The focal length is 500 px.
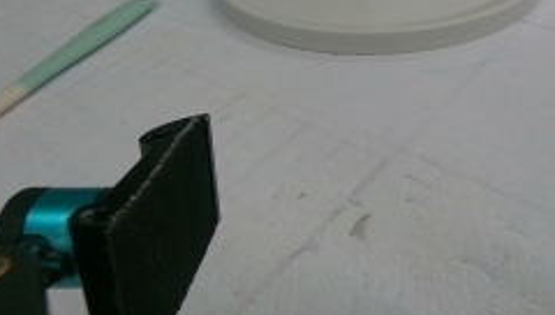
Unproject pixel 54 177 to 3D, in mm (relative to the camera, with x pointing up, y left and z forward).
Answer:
(-7, 84, 205)

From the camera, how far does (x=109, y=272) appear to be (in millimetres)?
68

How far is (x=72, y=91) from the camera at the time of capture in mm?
253

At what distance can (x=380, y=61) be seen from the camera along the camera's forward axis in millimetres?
237

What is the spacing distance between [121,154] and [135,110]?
3.1cm

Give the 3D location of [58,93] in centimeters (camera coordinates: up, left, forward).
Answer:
(3.1, 10.3, 25.4)

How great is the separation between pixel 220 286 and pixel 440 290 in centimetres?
6.4

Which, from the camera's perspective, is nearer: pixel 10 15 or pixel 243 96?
pixel 243 96

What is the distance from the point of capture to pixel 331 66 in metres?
0.240

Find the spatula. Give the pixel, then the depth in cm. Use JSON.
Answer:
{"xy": [5, 100], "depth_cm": 24.8}

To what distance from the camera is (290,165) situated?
7.48 inches

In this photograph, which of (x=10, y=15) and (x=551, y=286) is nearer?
(x=551, y=286)

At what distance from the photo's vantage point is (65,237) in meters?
0.078

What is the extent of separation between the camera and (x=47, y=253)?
3.01 inches

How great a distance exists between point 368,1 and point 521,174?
0.445 feet

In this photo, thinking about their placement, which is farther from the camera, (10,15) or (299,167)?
(10,15)

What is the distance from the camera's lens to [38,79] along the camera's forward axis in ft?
0.851

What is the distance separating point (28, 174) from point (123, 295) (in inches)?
6.27
